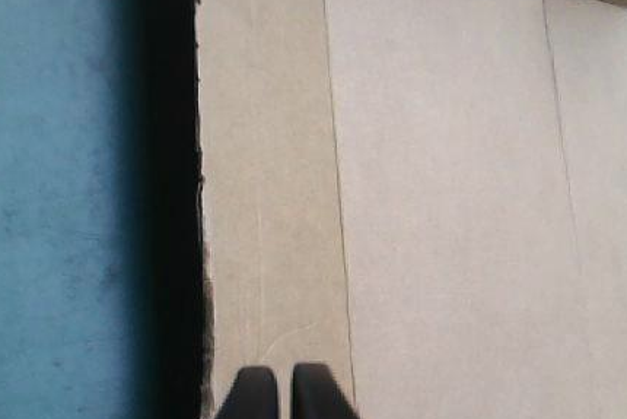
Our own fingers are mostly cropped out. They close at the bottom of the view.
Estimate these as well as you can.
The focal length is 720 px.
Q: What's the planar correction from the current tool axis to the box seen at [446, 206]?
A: The gripper should go 0.090 meters to the right and 0.054 meters down.
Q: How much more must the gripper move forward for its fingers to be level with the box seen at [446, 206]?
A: Approx. 0.262 meters.
